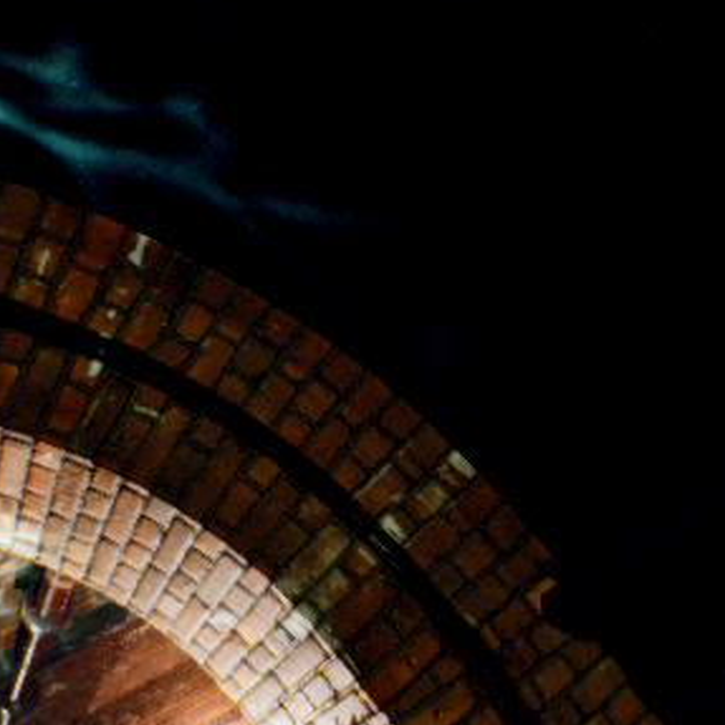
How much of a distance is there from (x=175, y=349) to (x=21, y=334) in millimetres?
415

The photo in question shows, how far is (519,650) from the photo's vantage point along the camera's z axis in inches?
84.4

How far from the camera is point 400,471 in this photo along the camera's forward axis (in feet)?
7.63

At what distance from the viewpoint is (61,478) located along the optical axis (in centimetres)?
220

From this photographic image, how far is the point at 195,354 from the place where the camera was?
2.28 m

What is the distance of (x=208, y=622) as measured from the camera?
241 centimetres

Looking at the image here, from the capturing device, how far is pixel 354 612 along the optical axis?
214cm

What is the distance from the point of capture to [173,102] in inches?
83.8

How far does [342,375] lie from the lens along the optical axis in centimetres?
245

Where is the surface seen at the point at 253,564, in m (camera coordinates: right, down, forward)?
(-0.29, 0.55, 2.12)

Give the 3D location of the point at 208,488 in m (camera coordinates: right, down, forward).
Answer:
(-0.43, 0.36, 2.19)

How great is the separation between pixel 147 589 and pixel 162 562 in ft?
0.68

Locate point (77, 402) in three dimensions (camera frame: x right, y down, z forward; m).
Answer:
(-0.77, 0.12, 2.18)

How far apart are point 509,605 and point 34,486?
1.38 m

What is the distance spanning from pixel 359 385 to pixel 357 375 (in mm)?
36

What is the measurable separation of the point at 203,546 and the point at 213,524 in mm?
98

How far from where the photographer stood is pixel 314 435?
7.48 feet
